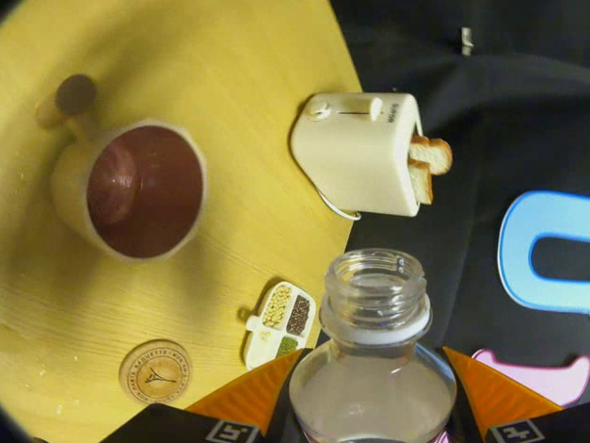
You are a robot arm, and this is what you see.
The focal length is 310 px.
which one closer to camera, the cream toaster near <358, 152> or the round wooden coaster near <156, 371>?

round wooden coaster

Is pixel <154, 270> or the small white divided dish near <279, 324> the nearer one?

pixel <154, 270>

depth check: pixel <277, 18> vs pixel <180, 29>, which is farther

pixel <277, 18>

